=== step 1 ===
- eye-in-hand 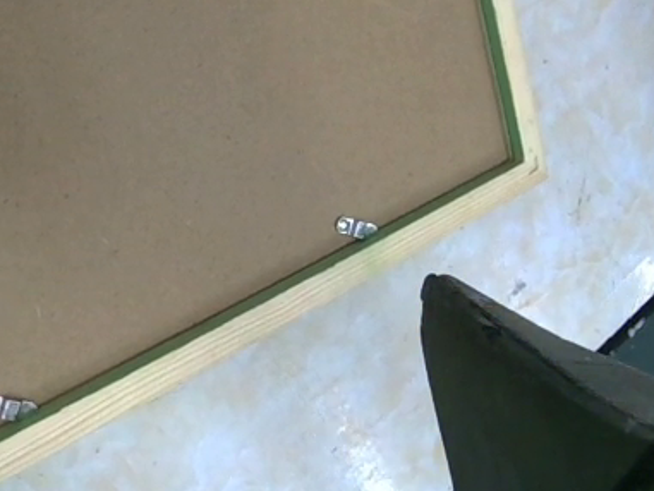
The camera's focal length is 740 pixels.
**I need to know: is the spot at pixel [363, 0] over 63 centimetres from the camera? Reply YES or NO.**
NO

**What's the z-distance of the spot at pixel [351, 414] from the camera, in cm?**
39.1

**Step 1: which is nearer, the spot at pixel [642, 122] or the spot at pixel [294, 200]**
spot at pixel [294, 200]

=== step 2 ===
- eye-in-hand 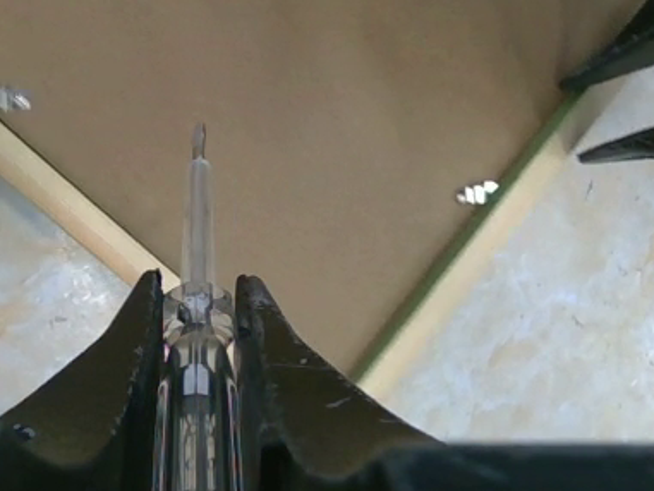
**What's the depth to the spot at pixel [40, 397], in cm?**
8.5

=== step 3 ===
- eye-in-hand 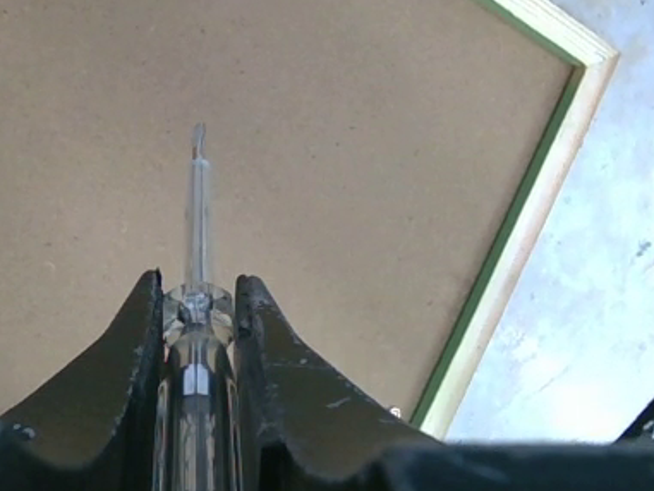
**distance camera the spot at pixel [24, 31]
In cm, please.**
26.1

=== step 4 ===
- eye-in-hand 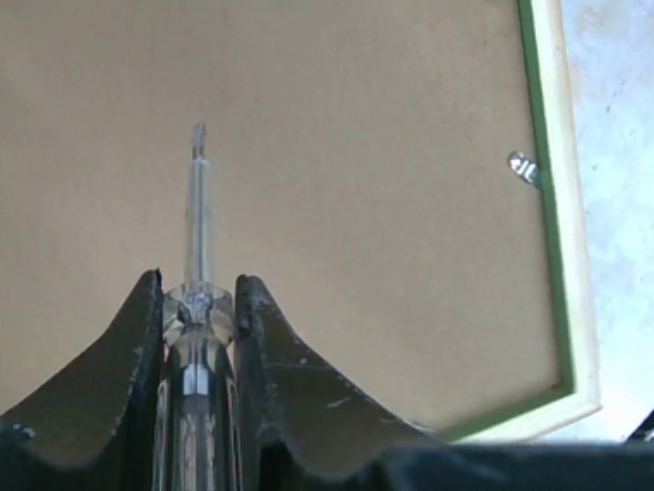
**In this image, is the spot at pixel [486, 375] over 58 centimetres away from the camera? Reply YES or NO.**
NO

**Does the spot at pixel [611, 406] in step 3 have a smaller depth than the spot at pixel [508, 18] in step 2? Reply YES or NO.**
NO

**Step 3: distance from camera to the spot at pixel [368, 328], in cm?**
36.4

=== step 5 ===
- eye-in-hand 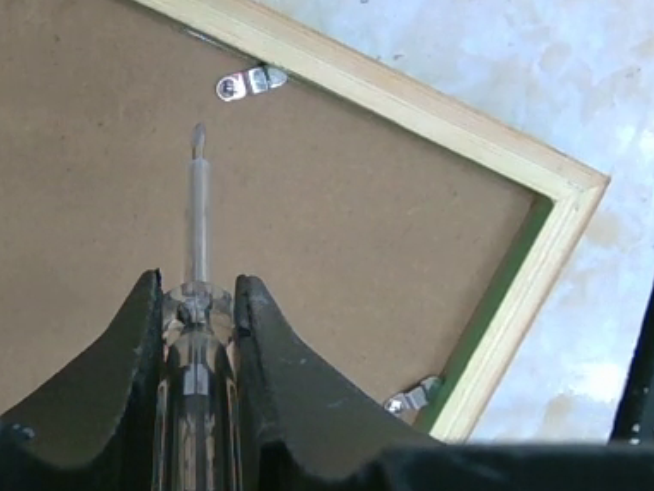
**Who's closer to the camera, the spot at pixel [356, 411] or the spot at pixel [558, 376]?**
spot at pixel [356, 411]

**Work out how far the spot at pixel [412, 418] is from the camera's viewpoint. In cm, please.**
28.7

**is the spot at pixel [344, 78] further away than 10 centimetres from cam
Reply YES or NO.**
YES

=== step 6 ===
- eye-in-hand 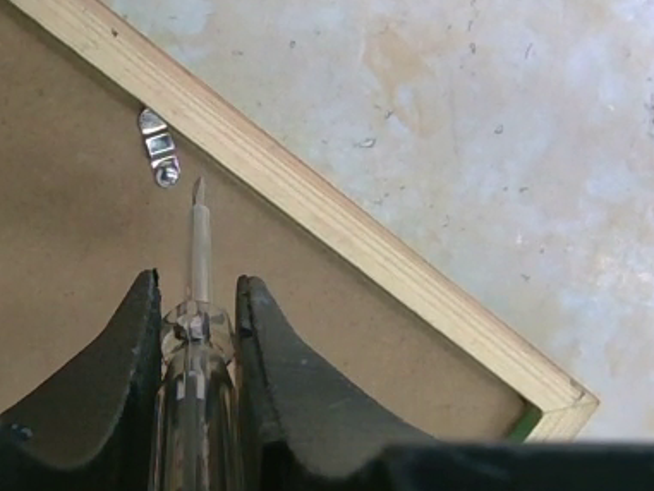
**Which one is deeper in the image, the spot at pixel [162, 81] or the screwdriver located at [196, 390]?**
spot at pixel [162, 81]

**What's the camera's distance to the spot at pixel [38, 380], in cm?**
21.4

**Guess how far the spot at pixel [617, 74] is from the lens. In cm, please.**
26.8

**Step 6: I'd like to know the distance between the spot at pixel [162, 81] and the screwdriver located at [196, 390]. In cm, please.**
12.3

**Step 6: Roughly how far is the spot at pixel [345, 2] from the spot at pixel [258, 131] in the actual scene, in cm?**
5.0

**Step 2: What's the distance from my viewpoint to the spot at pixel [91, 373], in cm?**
9.2

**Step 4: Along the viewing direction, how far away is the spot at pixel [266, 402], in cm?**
8.6

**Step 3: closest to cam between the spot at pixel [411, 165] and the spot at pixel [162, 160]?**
spot at pixel [162, 160]

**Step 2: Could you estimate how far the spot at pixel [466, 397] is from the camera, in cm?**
39.6

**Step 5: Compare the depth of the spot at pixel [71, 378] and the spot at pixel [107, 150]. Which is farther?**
spot at pixel [107, 150]

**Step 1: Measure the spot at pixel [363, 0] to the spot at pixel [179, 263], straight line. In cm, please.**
14.8

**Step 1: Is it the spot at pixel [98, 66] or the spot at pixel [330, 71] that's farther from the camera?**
spot at pixel [330, 71]

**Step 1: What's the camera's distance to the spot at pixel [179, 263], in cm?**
31.1

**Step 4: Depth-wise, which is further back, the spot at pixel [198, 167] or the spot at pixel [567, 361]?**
spot at pixel [567, 361]

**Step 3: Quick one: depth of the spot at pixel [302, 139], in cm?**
32.3

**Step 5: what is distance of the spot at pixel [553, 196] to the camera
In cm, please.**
26.9

